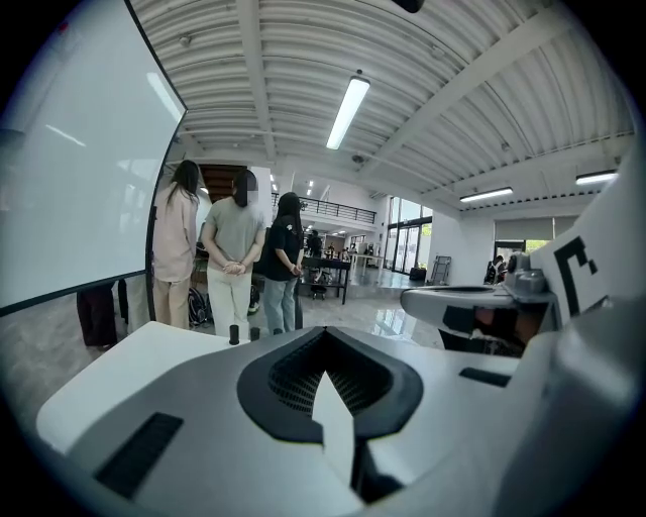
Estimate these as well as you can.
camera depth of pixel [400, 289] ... 3.63 m
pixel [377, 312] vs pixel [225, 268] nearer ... pixel [225, 268]
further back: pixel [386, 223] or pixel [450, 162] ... pixel [386, 223]
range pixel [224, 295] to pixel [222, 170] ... 3.52 m
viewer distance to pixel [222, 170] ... 3.00 m
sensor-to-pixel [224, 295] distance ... 1.01 m
